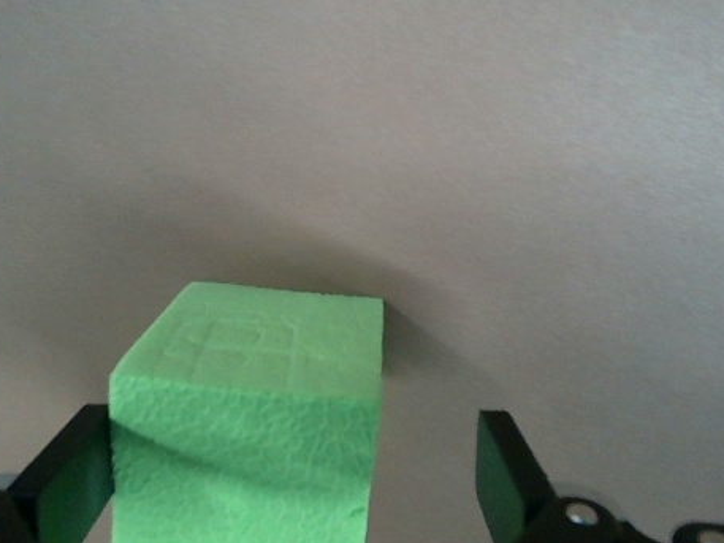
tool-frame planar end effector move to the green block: 0.9 centimeters to the left, 2.4 centimeters up.
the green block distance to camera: 13.1 centimeters.
